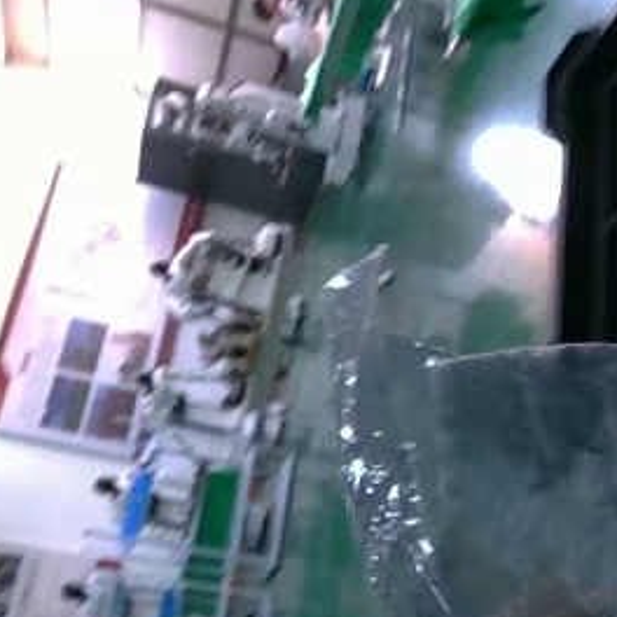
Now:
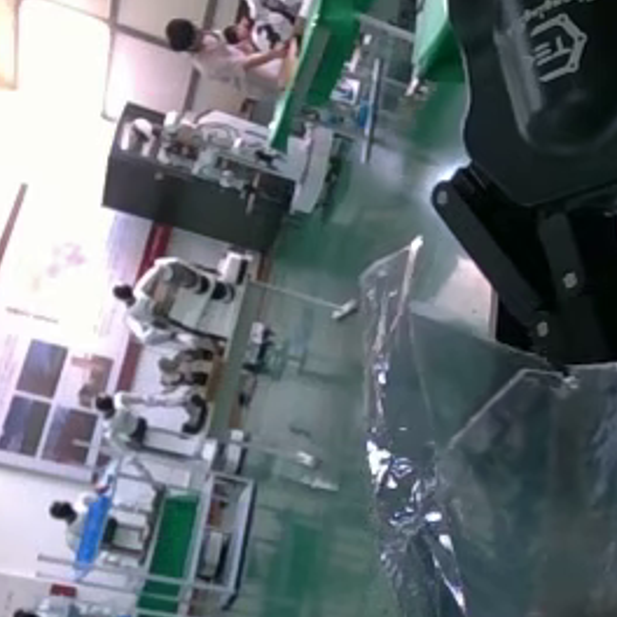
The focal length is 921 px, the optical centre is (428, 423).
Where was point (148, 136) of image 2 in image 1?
[180, 112]
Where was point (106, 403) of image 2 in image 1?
[146, 379]
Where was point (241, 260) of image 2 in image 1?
[276, 234]
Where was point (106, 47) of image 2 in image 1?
[137, 21]
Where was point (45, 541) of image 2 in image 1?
[90, 516]
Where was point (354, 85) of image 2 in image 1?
[385, 52]
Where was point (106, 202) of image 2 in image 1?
[141, 178]
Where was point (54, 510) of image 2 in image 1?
[98, 486]
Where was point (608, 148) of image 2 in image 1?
moved
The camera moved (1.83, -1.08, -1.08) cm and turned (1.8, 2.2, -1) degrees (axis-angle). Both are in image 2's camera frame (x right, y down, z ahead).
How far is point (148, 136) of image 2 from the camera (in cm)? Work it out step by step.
Match in image 1: (180, 112)
Lens distortion: small
Corrected for the turn = (180, 112) rotated by (-1.8, -2.2, 1) degrees = (150, 136)
Disparity in x = 150 - 148 = 2 px, too small to triangulate
Depth by eye ~ 743.2 cm
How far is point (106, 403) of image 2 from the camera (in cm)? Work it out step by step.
Match in image 1: (146, 379)
Lens distortion: small
Corrected for the turn = (146, 379) rotated by (-1.8, -2.2, 1) degrees = (108, 402)
Disparity in x = 108 - 106 = 2 px, too small to triangulate
Depth by eye ~ 715.7 cm
